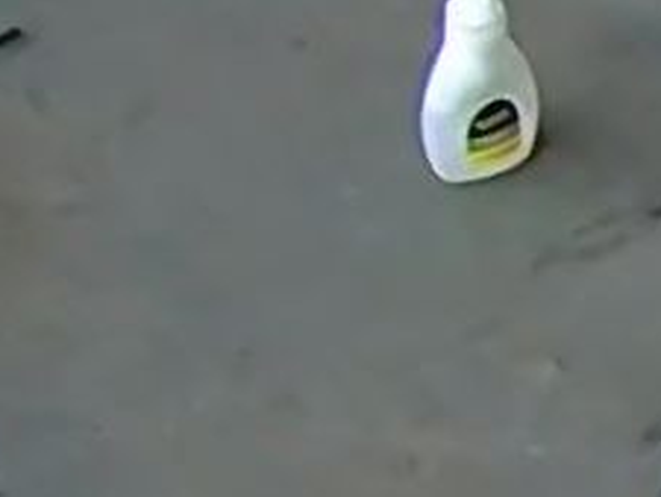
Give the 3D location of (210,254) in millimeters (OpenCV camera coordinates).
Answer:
(-35, 2, 502)

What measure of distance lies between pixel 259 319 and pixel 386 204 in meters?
0.054

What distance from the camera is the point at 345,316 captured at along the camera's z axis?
1.598 ft

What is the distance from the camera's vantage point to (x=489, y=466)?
1.471 feet

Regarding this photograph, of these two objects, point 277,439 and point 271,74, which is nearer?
point 277,439

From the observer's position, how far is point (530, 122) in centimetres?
50.0

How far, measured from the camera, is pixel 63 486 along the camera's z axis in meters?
0.458

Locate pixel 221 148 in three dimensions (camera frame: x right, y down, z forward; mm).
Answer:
(-33, -30, 524)

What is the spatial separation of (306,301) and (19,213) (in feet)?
0.299

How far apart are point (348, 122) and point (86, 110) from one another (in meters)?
0.082

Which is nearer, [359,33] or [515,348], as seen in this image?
[515,348]

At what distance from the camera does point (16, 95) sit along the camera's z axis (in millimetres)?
549

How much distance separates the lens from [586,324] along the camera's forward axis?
474mm

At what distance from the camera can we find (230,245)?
50.3cm

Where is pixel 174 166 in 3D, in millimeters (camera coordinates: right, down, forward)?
(-47, -25, 522)

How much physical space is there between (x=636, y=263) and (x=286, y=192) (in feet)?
0.351

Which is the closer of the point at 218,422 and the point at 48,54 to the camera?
the point at 218,422

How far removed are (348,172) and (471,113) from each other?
48 millimetres

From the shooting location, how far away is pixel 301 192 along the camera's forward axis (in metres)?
0.514

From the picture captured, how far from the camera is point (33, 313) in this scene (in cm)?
49.2

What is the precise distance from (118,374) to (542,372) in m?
0.117
